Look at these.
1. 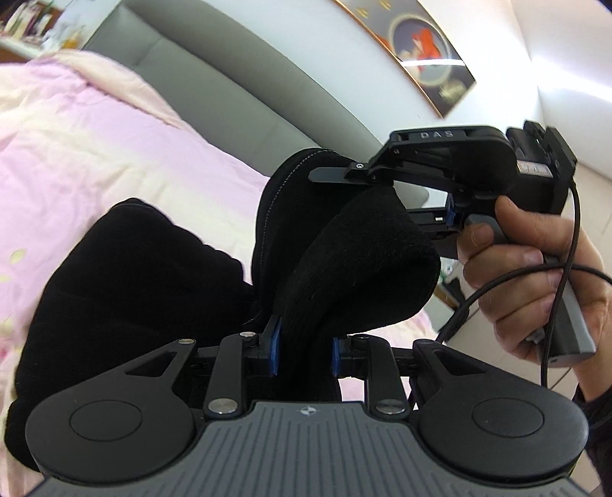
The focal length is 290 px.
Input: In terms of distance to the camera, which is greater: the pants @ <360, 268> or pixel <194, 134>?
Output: Pixel <194, 134> is farther.
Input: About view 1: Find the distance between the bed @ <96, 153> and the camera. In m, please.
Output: Looks like 0.356 m.
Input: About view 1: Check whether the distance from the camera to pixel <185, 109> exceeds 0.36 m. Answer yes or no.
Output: yes
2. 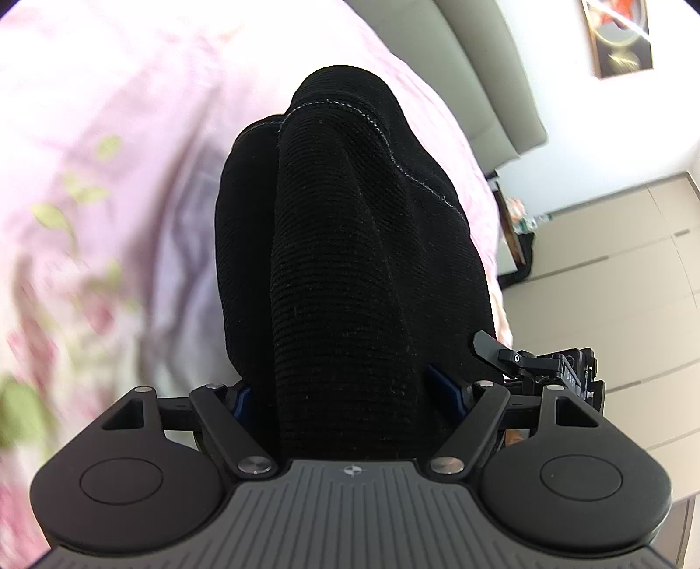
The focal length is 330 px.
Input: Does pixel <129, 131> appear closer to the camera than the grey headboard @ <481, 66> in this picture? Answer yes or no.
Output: yes
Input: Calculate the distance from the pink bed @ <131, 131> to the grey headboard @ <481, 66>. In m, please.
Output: 1.253 m
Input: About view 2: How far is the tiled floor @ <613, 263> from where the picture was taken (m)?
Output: That's 1.529 m.
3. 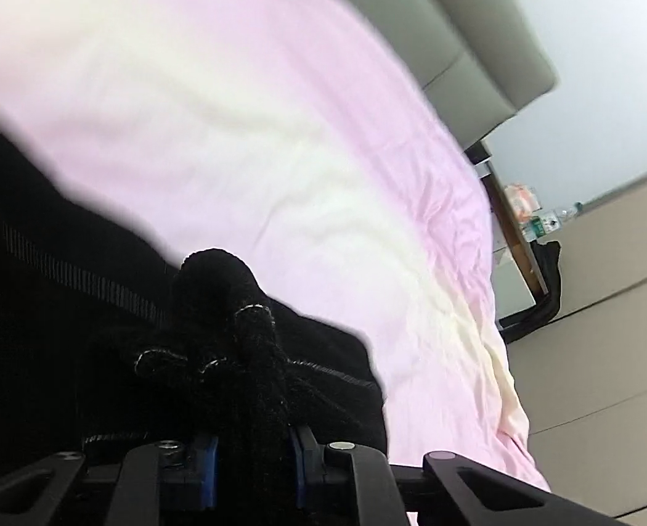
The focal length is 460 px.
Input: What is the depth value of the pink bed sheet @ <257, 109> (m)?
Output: Around 0.433 m.
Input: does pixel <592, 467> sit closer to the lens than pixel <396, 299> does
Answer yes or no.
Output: no
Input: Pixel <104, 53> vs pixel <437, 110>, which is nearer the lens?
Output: It looks like pixel <104, 53> is nearer.
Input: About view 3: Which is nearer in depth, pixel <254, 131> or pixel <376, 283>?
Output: Pixel <254, 131> sits closer.
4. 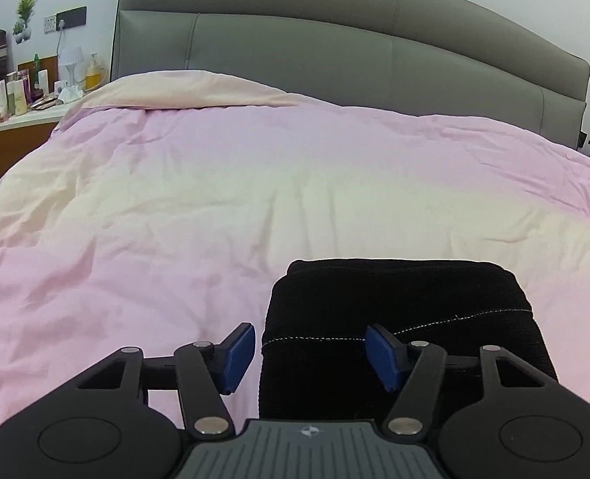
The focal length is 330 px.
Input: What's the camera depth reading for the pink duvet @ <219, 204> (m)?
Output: About 0.396 m from the camera.
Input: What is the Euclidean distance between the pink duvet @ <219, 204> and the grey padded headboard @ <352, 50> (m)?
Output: The distance is about 0.770 m.
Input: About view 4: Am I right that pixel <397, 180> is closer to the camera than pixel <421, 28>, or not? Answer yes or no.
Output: yes
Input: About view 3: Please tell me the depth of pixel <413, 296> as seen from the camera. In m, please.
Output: About 0.582 m.
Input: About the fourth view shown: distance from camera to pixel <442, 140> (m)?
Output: Somewhere near 0.685 m.
